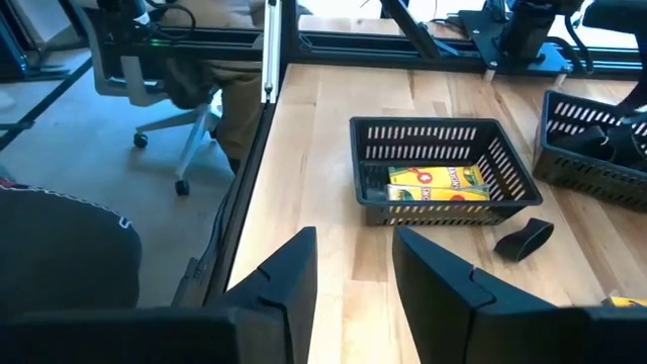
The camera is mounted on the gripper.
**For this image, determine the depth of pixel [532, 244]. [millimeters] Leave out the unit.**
288

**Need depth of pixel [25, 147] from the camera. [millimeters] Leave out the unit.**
1569

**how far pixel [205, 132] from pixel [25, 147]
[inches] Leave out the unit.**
33.7

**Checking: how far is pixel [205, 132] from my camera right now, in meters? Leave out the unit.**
1.644

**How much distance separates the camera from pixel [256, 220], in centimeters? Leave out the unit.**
31.3

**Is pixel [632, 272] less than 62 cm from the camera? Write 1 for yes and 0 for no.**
1

